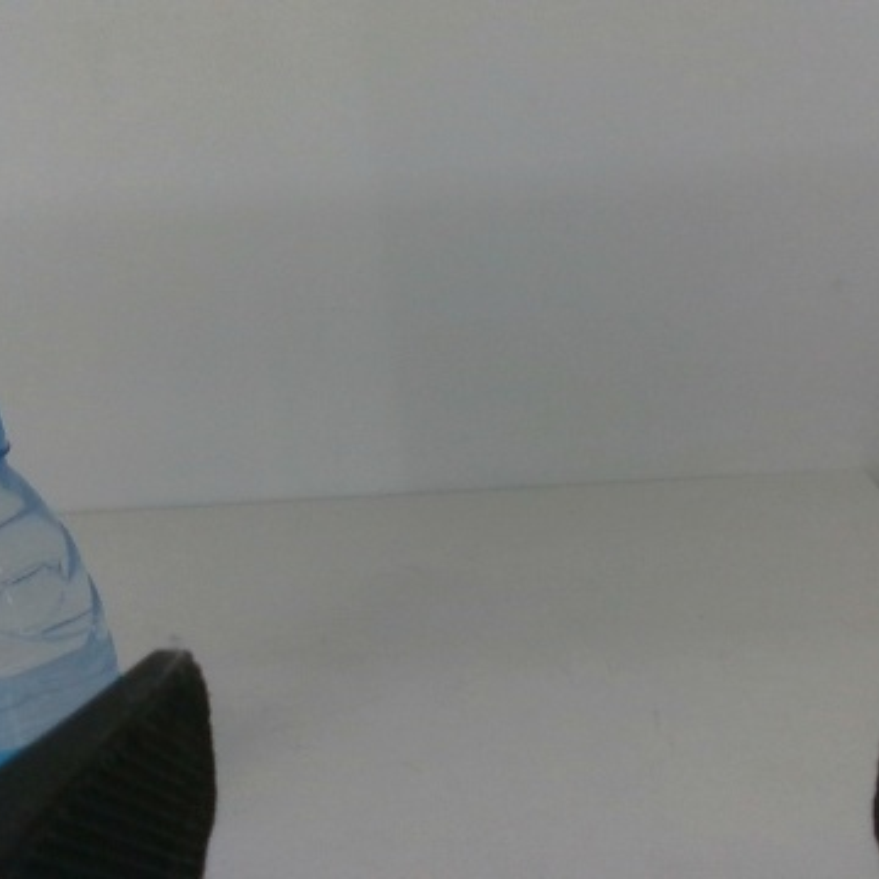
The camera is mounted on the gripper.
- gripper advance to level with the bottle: 7.7 inches
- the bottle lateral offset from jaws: 6.1 inches left
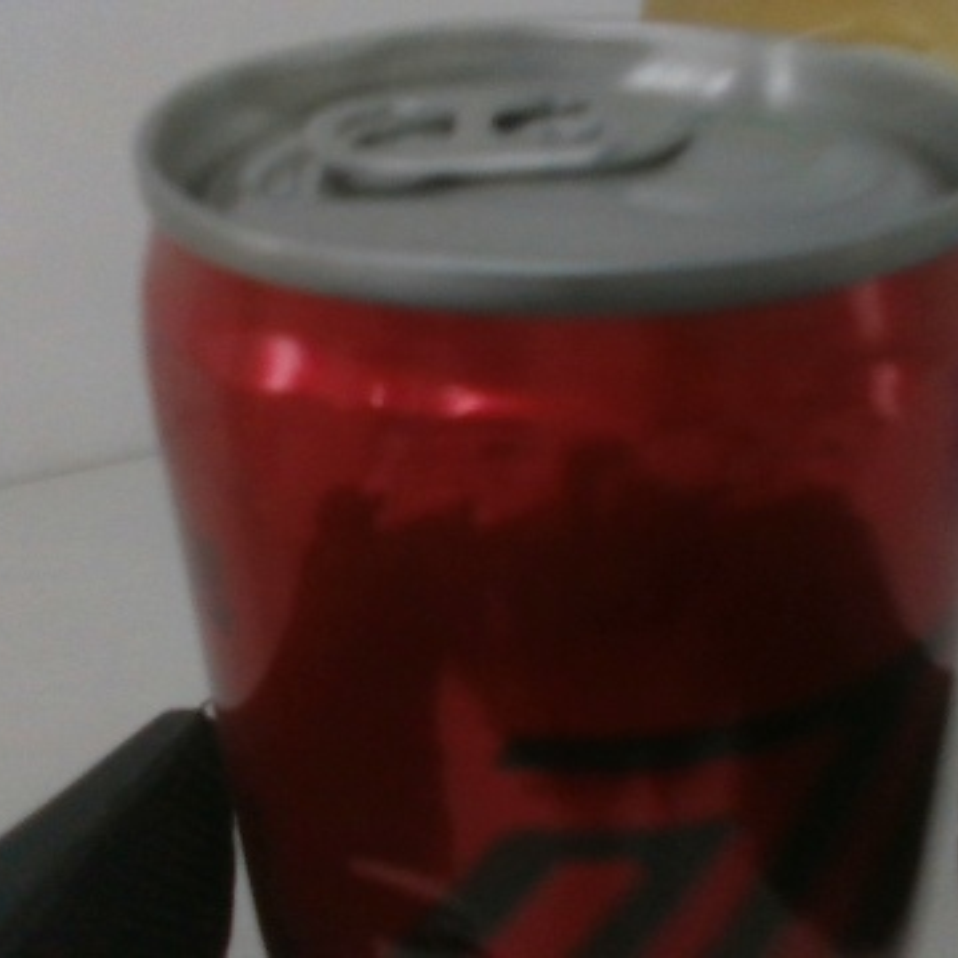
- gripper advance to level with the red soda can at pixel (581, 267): 9.1 inches
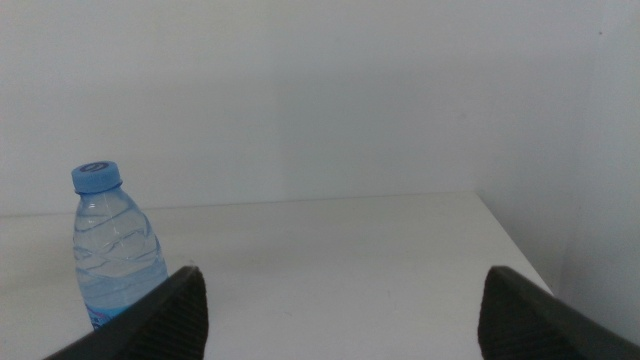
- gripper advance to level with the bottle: 7.6 inches
